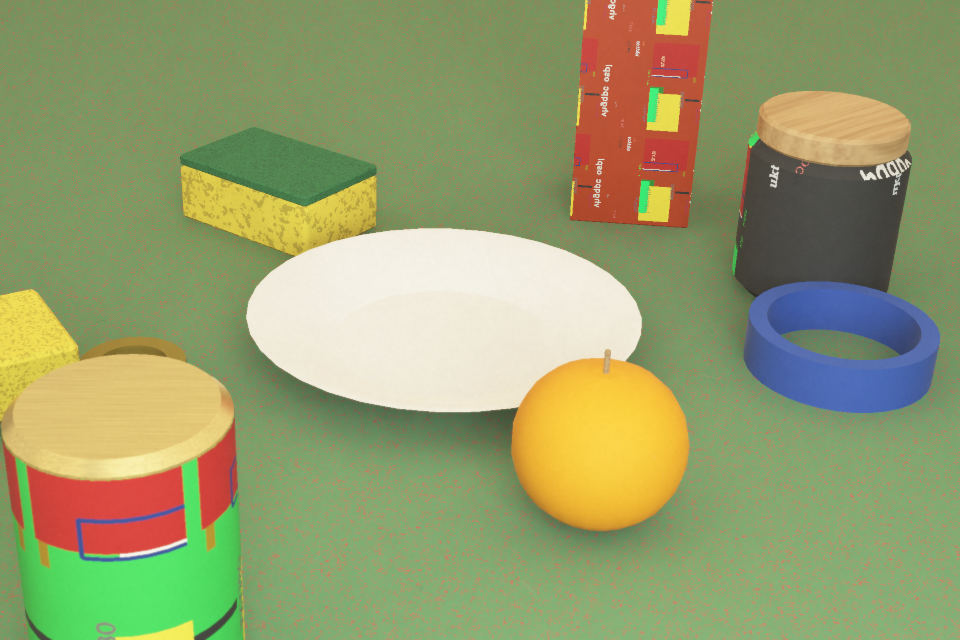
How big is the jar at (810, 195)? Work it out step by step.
True size ≈ 8.3 cm
Opposite edges: (743, 187), (902, 208)
Size in the image = √((902 - 743)² + (208 - 187)²) = 160 px
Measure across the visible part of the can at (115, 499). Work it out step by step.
True size ≈ 7.1 cm
Opposite edges: (11, 505), (237, 494)
Size in the image = √((237 - 11)² + (505 - 494)²) = 226 px
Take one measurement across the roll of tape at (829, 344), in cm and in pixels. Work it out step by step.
True size ≈ 9.1 cm
Opposite edges: (746, 332), (935, 361)
Size in the image = √((935 - 746)² + (361 - 332)²) = 191 px
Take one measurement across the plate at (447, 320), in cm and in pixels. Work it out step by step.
True size ≈ 19.4 cm
Opposite edges: (247, 320), (640, 320)
Size in the image = 640 - 247 = 393 px
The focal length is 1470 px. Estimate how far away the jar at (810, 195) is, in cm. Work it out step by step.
Depth = focal length · true size / size in the image = 1470 · 8.3 / 160 = 76.3 cm
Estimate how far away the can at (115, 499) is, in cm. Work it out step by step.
Depth = focal length · true size / size in the image = 1470 · 7.1 / 226 = 46.2 cm
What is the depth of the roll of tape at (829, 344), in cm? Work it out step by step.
Depth = focal length · true size / size in the image = 1470 · 9.1 / 191 = 70.0 cm
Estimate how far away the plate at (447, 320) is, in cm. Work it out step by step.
Depth = focal length · true size / size in the image = 1470 · 19.4 / 393 = 72.6 cm
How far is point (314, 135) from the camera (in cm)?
100.5
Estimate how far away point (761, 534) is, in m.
0.615
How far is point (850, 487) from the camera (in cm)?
64.8
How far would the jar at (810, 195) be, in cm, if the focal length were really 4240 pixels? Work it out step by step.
Depth = focal length · true size / size in the image = 4240 · 8.3 / 160 = 219.9 cm
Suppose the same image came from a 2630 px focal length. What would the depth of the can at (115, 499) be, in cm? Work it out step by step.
Depth = focal length · true size / size in the image = 2630 · 7.1 / 226 = 82.6 cm
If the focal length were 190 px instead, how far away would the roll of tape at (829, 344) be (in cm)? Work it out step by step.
Depth = focal length · true size / size in the image = 190 · 9.1 / 191 = 9.1 cm
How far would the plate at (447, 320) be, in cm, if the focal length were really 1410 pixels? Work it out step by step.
Depth = focal length · true size / size in the image = 1410 · 19.4 / 393 = 69.6 cm
